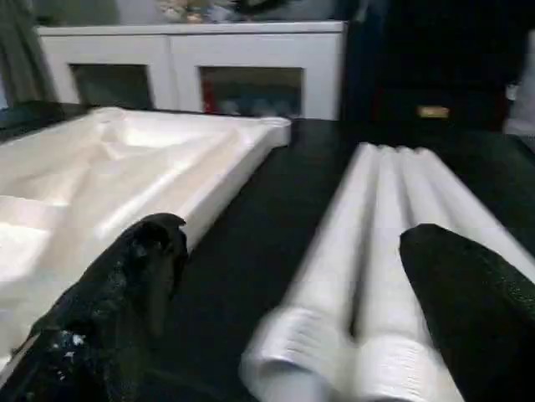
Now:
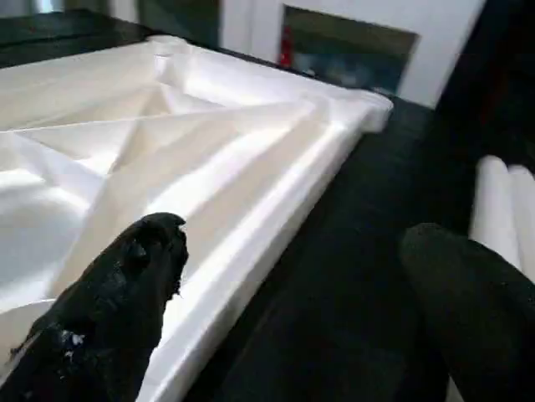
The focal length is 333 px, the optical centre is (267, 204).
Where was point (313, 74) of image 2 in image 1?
[235, 114]
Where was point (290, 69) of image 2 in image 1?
[215, 114]
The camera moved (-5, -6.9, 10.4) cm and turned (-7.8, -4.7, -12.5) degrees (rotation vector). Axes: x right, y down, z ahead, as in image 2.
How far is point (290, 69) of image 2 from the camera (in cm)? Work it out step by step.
Same point in image 1: (215, 114)
Lens distortion: small
Corrected for the turn = (215, 114) rotated by (7.8, 4.7, 12.5) degrees = (267, 58)
Disparity in x = 267 − 290 = -23 px
Pixels from centre = 267 − 267 = 0 px
Depth = (focal length × move right − pixels from centre × move ahead) / disparity = (333 × (-5) − 0 × 10.4) / (-23) = (-1665 − 0) / (-23) = -1665 / (-23) = 72.4 cm
